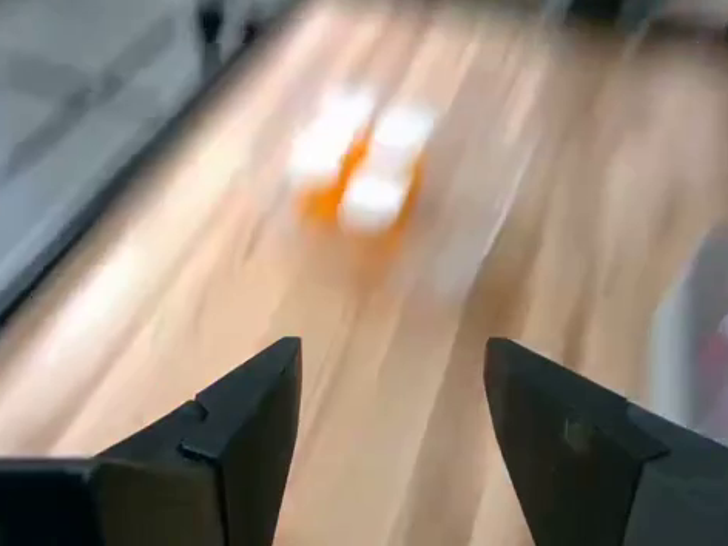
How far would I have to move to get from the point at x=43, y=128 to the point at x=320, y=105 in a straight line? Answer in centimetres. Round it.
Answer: 185 cm
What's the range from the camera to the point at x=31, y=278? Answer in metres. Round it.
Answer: 0.40 m
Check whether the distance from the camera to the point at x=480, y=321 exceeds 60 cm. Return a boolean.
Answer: false
